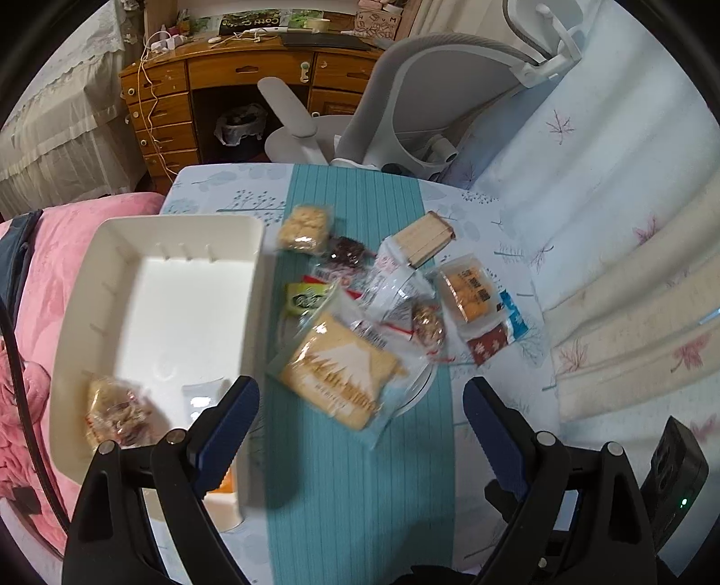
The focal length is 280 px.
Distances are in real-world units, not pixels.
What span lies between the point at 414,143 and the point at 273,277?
1.554 feet

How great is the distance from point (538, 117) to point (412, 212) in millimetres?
311

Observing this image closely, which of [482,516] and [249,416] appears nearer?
[249,416]

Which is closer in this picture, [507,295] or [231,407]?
[231,407]

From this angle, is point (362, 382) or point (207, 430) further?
point (362, 382)

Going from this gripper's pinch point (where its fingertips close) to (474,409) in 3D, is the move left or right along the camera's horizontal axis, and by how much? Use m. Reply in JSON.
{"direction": "right", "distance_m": 0.046}

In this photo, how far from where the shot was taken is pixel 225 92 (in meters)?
0.991

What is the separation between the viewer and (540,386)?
0.364m

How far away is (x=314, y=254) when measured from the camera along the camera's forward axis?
1.125 ft

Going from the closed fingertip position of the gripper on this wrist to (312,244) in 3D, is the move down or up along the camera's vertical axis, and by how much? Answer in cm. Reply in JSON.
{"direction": "up", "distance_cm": 10.9}

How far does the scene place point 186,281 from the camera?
1.025 feet

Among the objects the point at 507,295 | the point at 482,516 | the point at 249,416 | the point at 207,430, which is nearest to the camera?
the point at 207,430

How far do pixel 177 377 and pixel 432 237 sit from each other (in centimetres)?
40.1

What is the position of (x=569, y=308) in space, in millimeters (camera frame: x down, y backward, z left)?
(5, -349, -336)

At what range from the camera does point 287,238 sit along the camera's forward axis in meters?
0.334

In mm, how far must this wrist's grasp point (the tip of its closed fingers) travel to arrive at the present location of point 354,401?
166

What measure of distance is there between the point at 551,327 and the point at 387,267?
32.5 centimetres

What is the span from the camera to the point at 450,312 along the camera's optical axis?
376 millimetres

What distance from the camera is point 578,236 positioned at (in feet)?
1.075

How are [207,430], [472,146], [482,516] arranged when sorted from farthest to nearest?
[472,146] > [482,516] > [207,430]

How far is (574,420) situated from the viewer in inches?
12.69

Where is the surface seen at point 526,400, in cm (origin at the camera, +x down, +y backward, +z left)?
(14.6, -35.0, -25.7)

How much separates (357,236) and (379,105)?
241mm

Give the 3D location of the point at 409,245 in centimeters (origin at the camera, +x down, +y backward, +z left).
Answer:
(-8.5, -39.1, -7.3)

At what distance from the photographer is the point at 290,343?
0.299m

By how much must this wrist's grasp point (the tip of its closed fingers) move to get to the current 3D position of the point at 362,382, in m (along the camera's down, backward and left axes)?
(0.048, -0.159, -0.005)

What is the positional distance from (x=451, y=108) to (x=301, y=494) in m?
0.761
